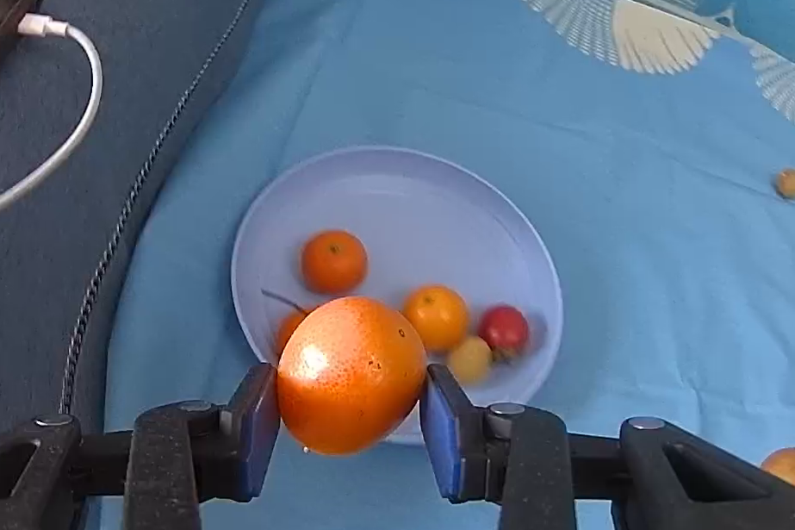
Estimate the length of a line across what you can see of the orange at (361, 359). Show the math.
True span ≈ 3.6 cm
Endpoints: (290, 431), (403, 318)
Span in the image = √((403 − 290)² + (431 − 318)²) = 160 px
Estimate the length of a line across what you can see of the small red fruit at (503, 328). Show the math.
True span ≈ 3.1 cm
Endpoints: (489, 309), (521, 351)
Span in the image = √((521 − 489)² + (351 − 309)²) = 53 px
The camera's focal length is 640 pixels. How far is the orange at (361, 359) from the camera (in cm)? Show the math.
Distance = focal length × true span ÷ span in the image = 640 × 3.6 ÷ 160 = 14.4 cm
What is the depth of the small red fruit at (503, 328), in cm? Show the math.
Distance = focal length × true span ÷ span in the image = 640 × 3.1 ÷ 53 = 37.4 cm
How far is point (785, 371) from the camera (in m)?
0.40
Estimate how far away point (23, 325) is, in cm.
25.4
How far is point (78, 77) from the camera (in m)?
0.27
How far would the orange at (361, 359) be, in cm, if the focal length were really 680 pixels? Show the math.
Distance = focal length × true span ÷ span in the image = 680 × 3.6 ÷ 160 = 15.3 cm
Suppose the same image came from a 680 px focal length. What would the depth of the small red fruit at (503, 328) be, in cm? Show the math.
Distance = focal length × true span ÷ span in the image = 680 × 3.1 ÷ 53 = 39.8 cm
